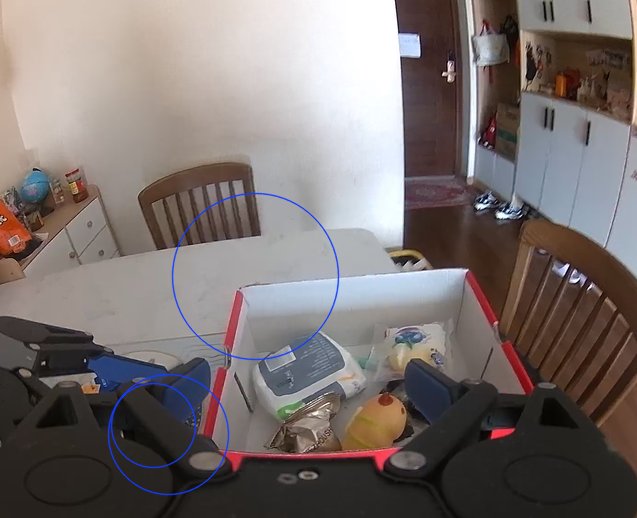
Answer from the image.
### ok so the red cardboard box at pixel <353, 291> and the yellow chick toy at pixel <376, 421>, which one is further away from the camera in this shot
red cardboard box

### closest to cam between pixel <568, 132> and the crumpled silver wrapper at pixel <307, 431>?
crumpled silver wrapper at pixel <307, 431>

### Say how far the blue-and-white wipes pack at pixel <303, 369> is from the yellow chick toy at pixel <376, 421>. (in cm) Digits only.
11.7

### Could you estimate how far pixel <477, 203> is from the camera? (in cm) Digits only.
250.5

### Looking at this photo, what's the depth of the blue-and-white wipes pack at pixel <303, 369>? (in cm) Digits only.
36.3

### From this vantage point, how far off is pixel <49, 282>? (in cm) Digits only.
67.8

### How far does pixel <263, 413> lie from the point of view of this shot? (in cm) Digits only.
36.4

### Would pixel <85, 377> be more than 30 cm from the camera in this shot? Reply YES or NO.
YES

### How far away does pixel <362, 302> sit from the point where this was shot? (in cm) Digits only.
40.8

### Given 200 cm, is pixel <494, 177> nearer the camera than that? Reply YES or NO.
NO

